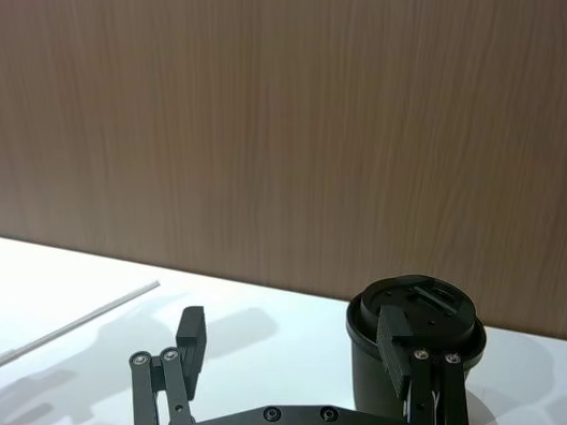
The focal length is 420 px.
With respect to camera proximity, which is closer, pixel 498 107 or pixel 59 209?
pixel 498 107

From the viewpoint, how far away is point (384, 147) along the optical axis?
0.411 metres

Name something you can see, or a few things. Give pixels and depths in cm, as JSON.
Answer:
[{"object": "cup", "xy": [443, 325], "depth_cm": 26.2}]

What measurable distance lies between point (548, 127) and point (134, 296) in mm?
443

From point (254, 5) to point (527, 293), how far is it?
384 mm

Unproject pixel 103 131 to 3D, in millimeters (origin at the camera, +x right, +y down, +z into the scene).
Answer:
(-214, -96, 493)

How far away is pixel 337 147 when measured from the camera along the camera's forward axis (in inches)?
16.68

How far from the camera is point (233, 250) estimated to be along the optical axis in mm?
502

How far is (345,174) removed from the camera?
0.431 meters

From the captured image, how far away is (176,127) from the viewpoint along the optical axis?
0.465m

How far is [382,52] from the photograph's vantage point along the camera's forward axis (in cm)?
38.2

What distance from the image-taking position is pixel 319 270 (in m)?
0.478

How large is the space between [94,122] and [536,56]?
452 mm

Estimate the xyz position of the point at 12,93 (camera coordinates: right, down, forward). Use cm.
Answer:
(-33.8, -14.8, 51.1)

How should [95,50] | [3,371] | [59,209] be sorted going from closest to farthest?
1. [3,371]
2. [95,50]
3. [59,209]

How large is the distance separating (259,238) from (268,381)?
171 mm

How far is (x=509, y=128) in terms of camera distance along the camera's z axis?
37.6 centimetres

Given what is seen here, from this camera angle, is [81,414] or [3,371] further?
[3,371]
